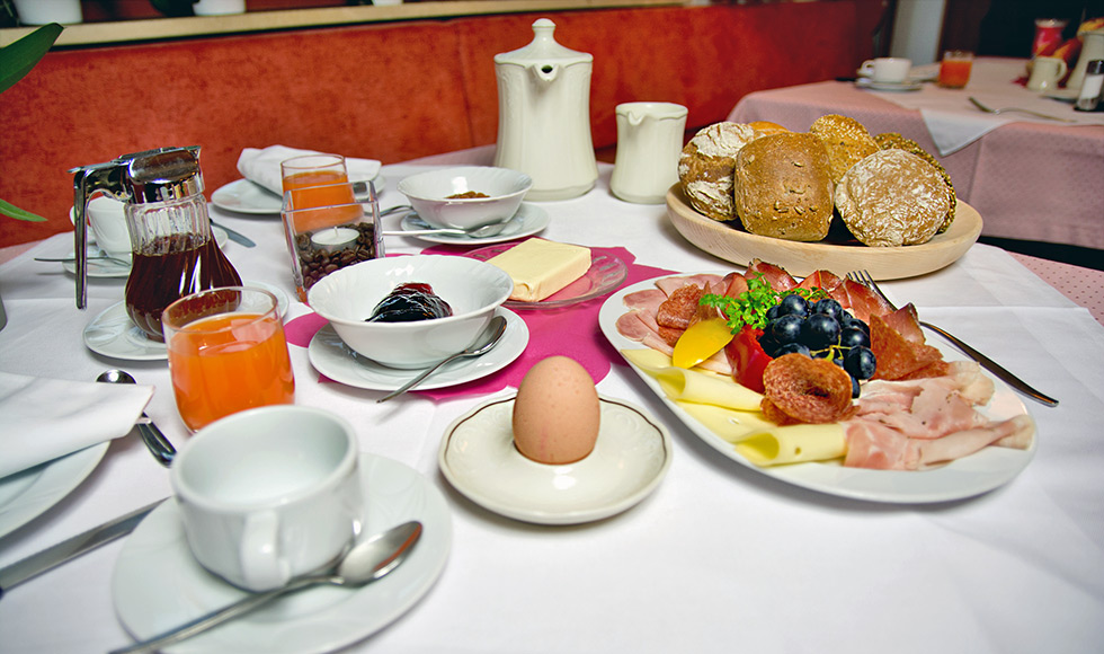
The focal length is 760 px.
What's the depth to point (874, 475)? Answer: About 37.6 centimeters
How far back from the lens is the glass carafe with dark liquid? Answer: About 51.3 centimeters
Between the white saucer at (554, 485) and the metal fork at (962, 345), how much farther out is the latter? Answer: About 12.4 centimeters
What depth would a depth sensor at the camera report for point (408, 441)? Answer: About 43.7 centimeters
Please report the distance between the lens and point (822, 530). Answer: About 37.0 centimeters
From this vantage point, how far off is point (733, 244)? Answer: About 65.8 centimeters
